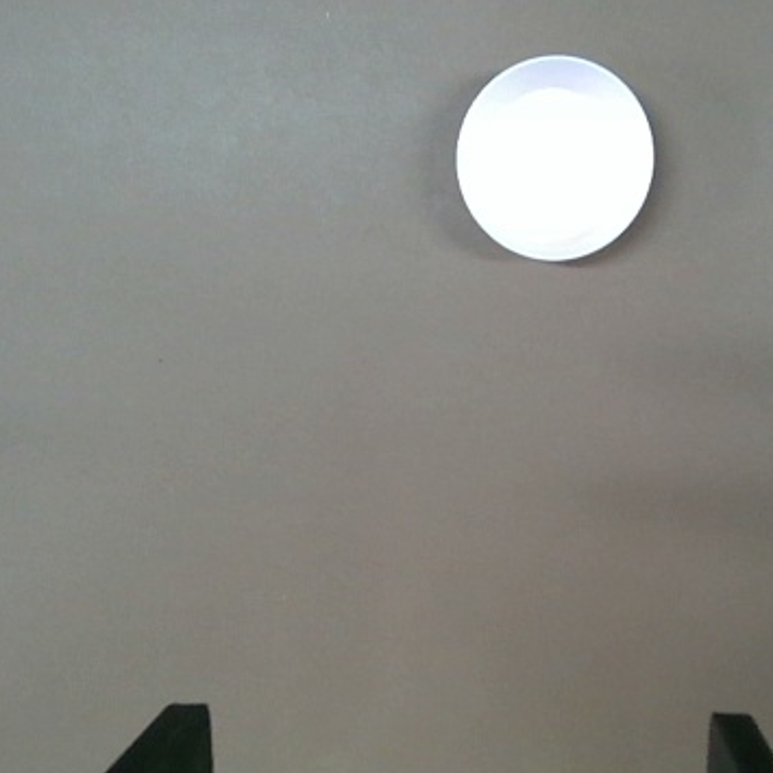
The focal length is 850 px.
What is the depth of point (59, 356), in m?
0.599
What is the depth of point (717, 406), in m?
0.594
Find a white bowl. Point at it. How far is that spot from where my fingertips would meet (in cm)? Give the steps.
Where the fingertips would meet: at (461, 761), depth ≈ 16.4 cm
White bowl: at (554, 138), depth ≈ 55.1 cm
Forward = object depth - fingertip depth = 55.1 - 16.4 = 38.7 cm
Right of the fingertips ≈ 3.6 cm
Down from the fingertips ≈ -26.1 cm
Total distance = sqrt(forward^2 + right^2 + down^2) = sqrt(38.7^2 + 3.6^2 + (-26.1)^2) = 46.8 cm
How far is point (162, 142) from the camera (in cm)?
56.0
